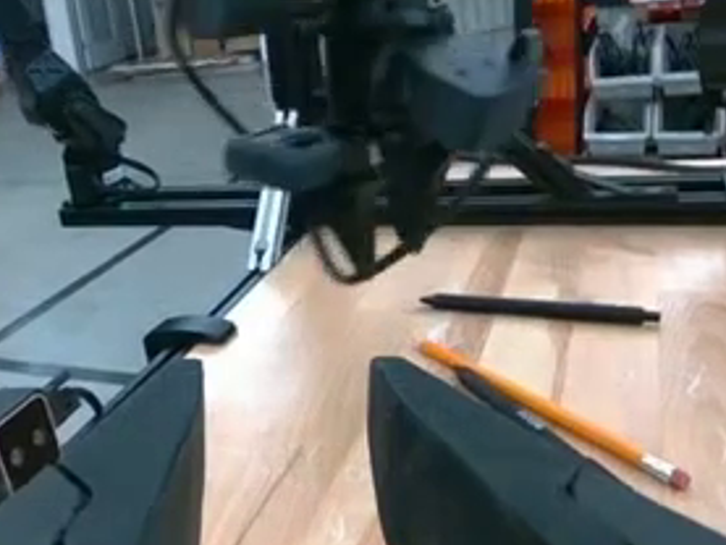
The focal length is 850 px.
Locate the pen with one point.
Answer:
[541, 307]

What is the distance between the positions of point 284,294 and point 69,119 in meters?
0.33

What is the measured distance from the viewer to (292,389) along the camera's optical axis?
497 millimetres

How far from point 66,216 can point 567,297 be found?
517mm

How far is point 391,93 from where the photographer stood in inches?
16.88

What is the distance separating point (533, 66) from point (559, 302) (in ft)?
0.63

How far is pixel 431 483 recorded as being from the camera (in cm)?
8.6

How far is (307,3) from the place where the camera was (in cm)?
40.0

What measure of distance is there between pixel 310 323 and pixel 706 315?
9.35 inches

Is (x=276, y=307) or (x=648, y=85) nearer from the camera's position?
(x=276, y=307)

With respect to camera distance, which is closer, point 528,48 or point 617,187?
point 528,48

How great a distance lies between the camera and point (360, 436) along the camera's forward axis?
1.460 ft

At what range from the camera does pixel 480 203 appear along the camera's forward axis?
0.73 meters

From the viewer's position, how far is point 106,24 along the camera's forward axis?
477.3cm

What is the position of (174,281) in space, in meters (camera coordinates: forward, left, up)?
(2.891, 0.661, -0.033)

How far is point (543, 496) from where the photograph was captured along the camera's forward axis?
72mm

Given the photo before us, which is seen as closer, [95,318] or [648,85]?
[648,85]

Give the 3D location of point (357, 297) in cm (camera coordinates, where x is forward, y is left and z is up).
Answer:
(61.2, 0.6, -1.7)
